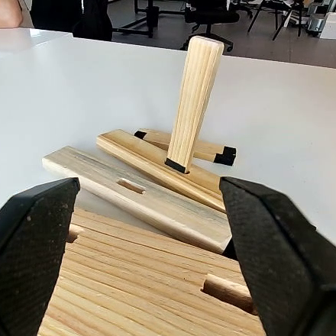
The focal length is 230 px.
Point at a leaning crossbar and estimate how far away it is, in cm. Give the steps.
Location: (195, 103)
Endpoints: (175, 169), (208, 38)
Apparent span = √((208 - 175)² + (169 - 38)²) = 135 px
True span ≈ 12.1 cm
Depth = focal length × true span / apparent span = 230 × 12.1 / 135 = 20.6 cm
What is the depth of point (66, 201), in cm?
8.6
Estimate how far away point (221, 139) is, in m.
0.314
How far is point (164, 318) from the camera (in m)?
0.140
